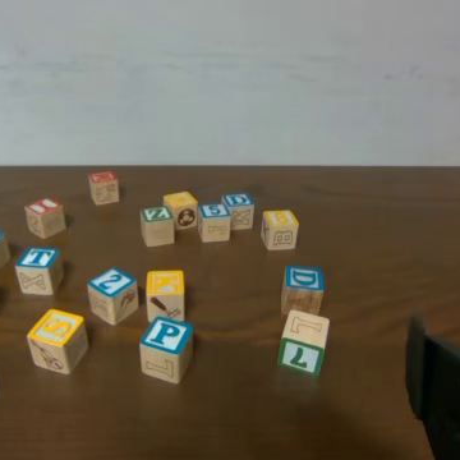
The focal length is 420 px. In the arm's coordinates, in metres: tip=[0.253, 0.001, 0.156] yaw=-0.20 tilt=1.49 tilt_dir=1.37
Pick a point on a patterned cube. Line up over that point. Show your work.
Patterned cube: at (111, 288)
Where the gripper would land: below the image
Gap right in the image ≈ -0.068 m
Gap up in the image ≈ 0.201 m
Image right, in the arm's axes = (cos(yaw), sin(yaw)) = (cos(-0.20), sin(-0.20)) = (0.980, -0.199)
Image up, in the arm's axes = (-sin(yaw), cos(yaw)) = (0.199, 0.980)
Move = gap right · image right + gap up · image up = -0.068 · (0.980, -0.199) + 0.201 · (0.199, 0.980) = (-0.027, 0.211) m
New position = tip + move = (0.253, 0.001) + (-0.027, 0.211) = (0.226, 0.212) m
Distance to move = √((-0.027)² + 0.211²) = 0.213 m
Already lined up (within 0.02 m)? 0.213 ≥ 0.02, so no
